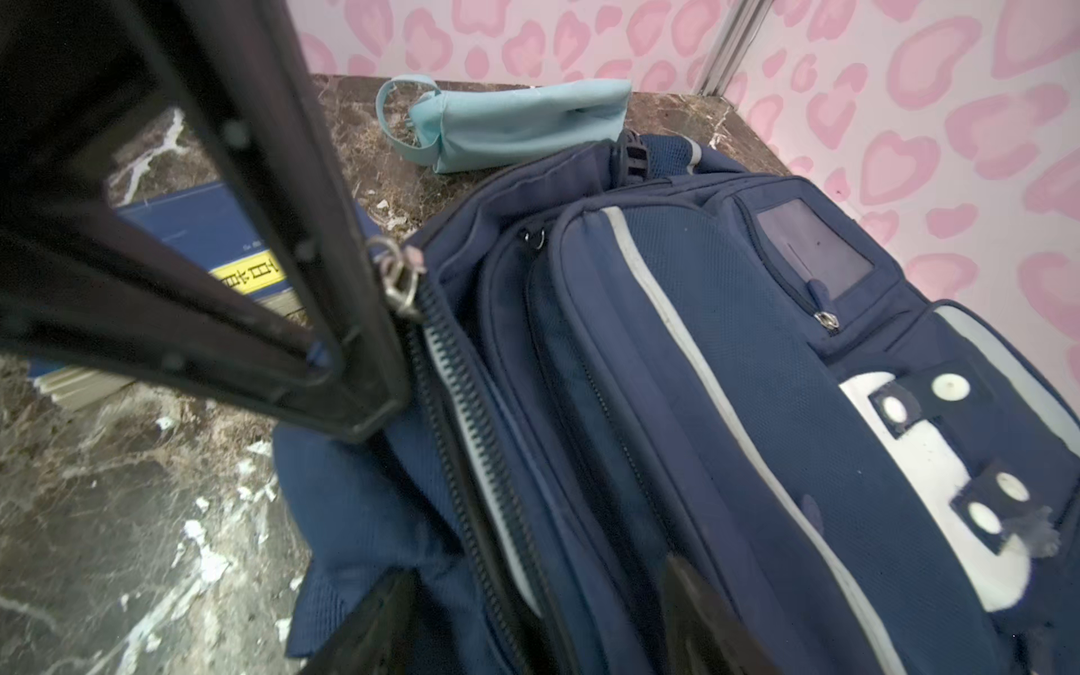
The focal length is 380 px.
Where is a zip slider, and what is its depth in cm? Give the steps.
Pixel: (819, 291)
Opposite edges: (814, 278), (831, 334)
Span in pixels = sqrt((831 - 814)**2 + (334 - 278)**2) = 59 px
Real span ~ 3.7 cm
Distance from the camera = focal length * real span / span in pixels = 380 * 3.7 / 59 = 23.8 cm
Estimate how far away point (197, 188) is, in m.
0.275
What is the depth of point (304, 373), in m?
0.066
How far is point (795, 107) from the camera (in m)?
0.508
